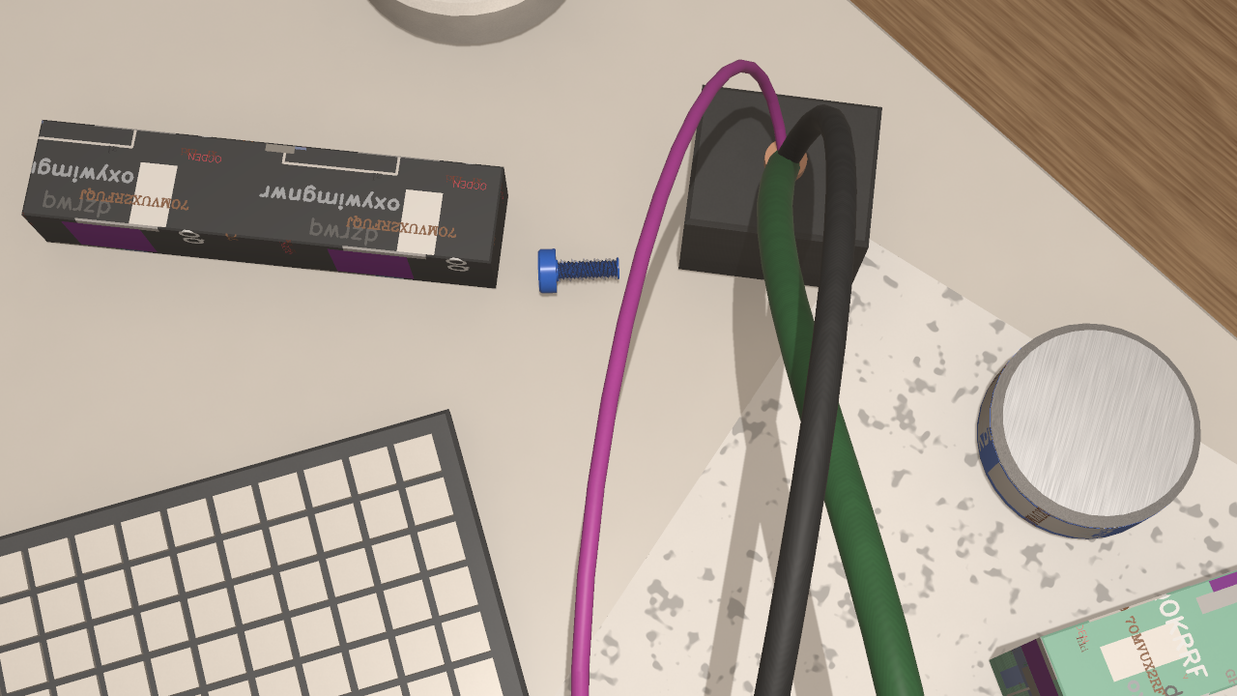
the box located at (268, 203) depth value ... 0.703 metres
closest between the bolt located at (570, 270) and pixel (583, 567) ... Pixel (583, 567)
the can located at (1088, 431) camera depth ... 0.678 metres
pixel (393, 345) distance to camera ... 0.723 metres
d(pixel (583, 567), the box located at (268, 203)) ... 0.328 metres
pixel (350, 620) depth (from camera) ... 0.674 metres
